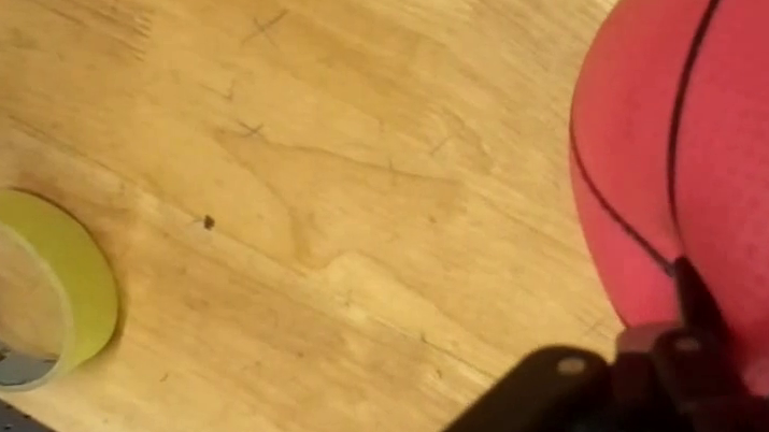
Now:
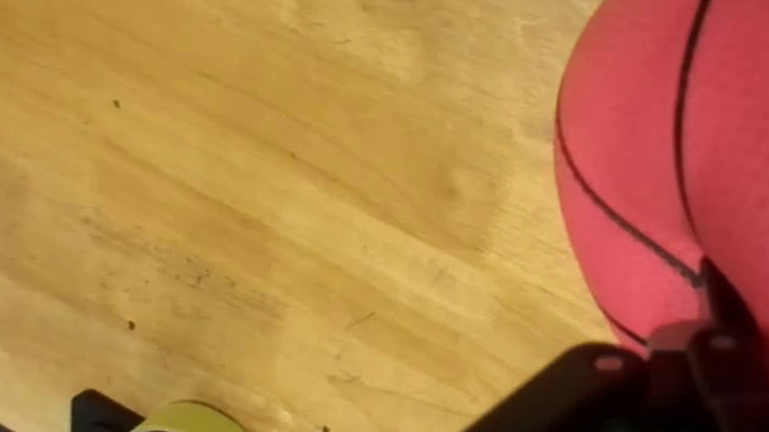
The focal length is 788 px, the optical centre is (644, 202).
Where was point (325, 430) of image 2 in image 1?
[208, 223]
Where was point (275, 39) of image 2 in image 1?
out of view
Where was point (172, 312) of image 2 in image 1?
out of view
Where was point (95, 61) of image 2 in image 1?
out of view
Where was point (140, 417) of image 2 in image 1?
out of view
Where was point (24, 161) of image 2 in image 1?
out of view
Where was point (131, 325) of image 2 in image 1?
out of view
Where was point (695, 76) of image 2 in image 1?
moved
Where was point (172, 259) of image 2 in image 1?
out of view
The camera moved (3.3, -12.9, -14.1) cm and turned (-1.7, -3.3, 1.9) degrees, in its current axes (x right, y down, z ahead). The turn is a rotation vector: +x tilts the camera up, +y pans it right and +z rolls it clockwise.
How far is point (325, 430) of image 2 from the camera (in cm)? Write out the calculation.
Match in image 1: (208, 223)
Lens distortion: small
With the camera's turn undone = (208, 223) rotated by (1.7, 3.3, -1.9) degrees = (266, 213)
Shift in y = 213 - 430 = -217 px
Pixels from centre = 213 - 202 = 11 px
Depth = (focal length × move down - pixels from centre × move ahead) / shift = (788 × (-12.9) - 11 × (-14.1)) / (-217) = (-10165.2 - (-155.1)) / (-217) = -10010.1 / (-217) = 46.1 cm
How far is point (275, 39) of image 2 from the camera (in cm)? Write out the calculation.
Match in image 1: out of view, so can't triangulate
Estimated depth ≈ 37.6 cm
